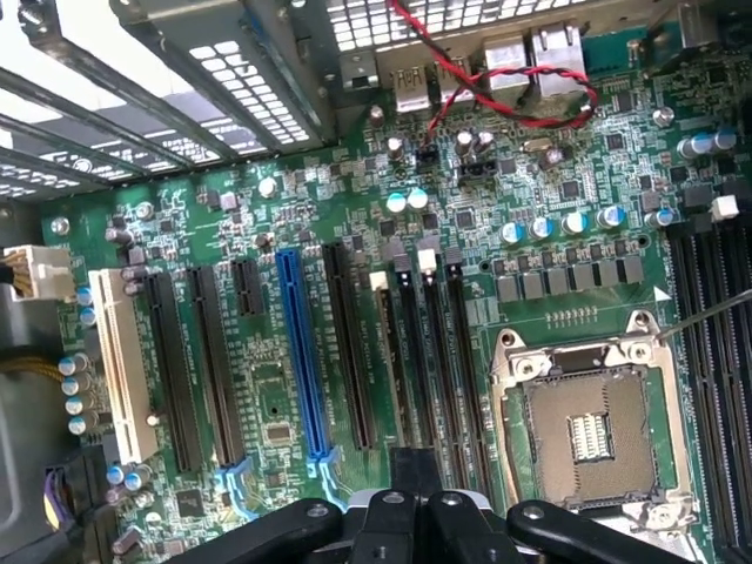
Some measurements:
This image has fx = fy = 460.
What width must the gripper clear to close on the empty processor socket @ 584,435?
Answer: around 1.9 in
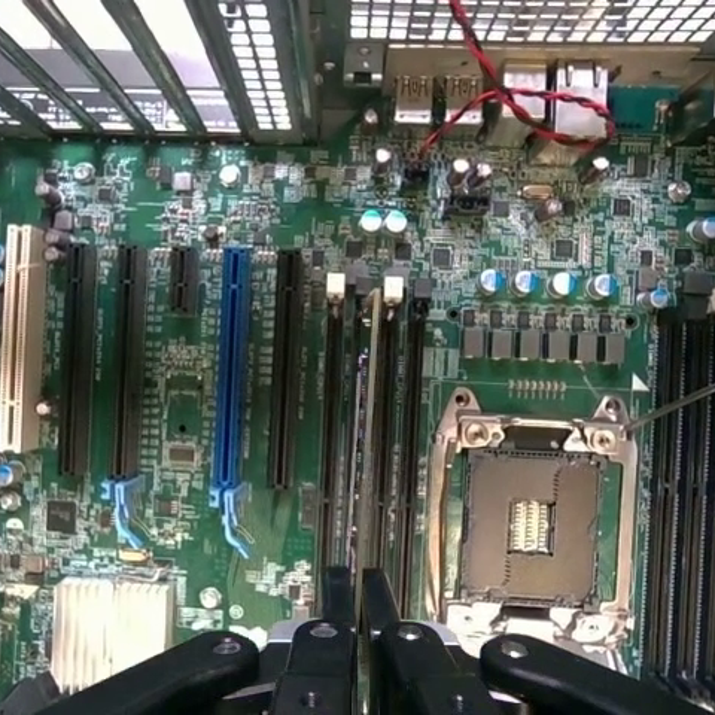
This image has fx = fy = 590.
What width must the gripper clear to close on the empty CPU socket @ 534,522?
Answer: around 1.9 in
